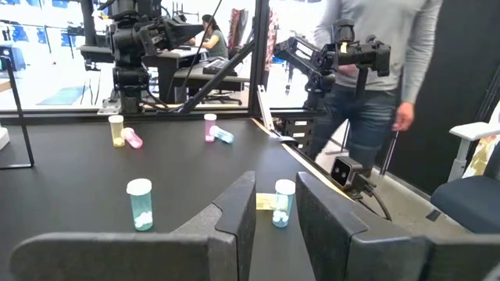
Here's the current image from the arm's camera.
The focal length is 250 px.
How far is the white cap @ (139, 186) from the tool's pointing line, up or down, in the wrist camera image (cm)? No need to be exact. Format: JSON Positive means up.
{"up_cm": -10}

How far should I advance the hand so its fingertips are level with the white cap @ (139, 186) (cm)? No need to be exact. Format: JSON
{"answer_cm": 17}

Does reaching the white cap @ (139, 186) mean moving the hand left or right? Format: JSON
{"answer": "left"}

